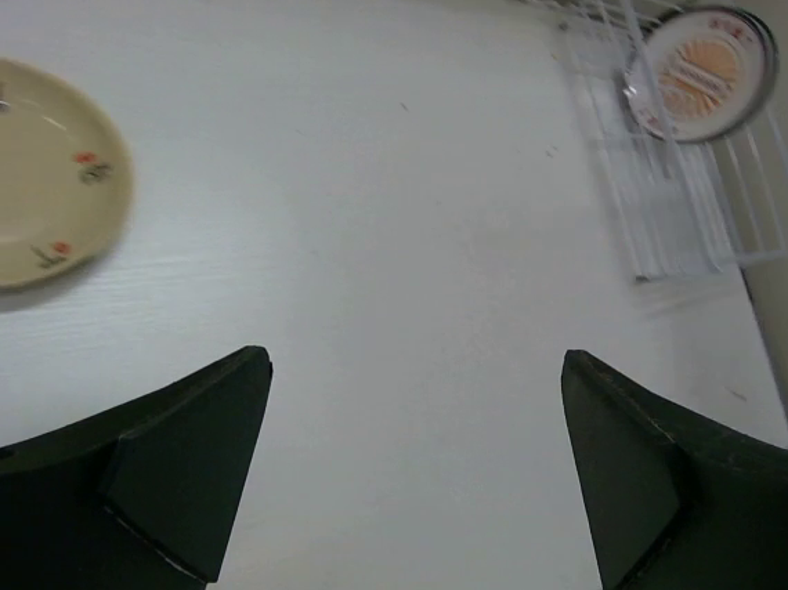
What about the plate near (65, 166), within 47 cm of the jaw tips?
Yes.
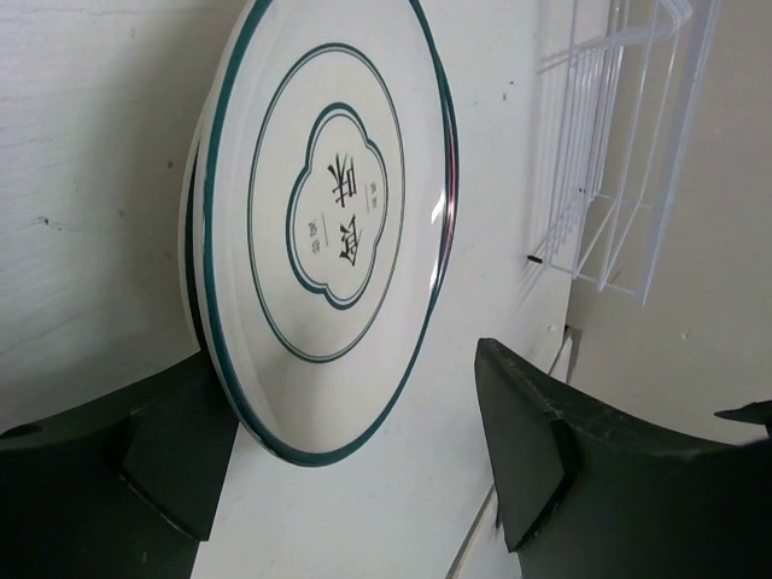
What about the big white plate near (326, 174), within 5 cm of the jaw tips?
No.
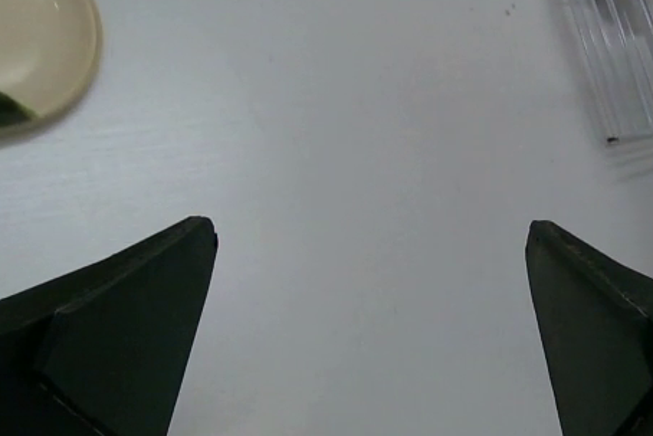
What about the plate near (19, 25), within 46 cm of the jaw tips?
Yes.
